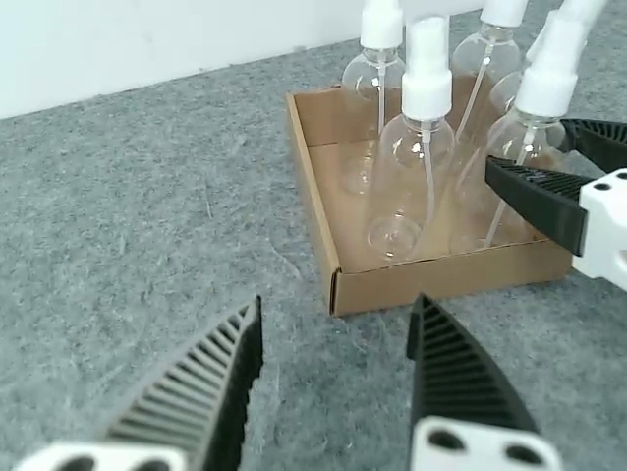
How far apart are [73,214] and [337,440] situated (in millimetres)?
243

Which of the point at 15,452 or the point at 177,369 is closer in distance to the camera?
the point at 177,369

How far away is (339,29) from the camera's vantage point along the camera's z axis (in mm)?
458

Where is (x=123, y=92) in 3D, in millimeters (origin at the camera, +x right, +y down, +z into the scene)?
(-178, -134, 417)

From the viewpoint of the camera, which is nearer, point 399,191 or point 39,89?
point 399,191

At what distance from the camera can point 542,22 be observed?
0.48m

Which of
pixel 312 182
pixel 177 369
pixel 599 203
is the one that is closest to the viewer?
pixel 177 369

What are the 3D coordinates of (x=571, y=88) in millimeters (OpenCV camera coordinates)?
(117, -66, 202)

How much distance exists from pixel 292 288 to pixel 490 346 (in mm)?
121

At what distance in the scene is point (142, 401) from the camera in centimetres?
8.7

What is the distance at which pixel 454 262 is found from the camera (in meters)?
0.24

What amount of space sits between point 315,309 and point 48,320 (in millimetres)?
164

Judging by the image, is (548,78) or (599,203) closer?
(599,203)

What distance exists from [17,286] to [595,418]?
13.74 inches

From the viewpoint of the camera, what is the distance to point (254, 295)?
0.912ft

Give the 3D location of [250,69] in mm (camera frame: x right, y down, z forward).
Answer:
(-62, -163, 436)

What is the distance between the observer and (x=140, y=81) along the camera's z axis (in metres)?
0.42

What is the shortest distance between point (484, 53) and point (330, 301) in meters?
0.18

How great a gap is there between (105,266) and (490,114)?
0.27 meters

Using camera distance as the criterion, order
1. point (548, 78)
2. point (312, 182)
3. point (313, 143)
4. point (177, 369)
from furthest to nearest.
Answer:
1. point (313, 143)
2. point (312, 182)
3. point (548, 78)
4. point (177, 369)

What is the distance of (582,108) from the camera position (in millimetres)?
392

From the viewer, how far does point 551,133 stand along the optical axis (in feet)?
0.71

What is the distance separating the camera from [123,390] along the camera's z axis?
0.24 meters
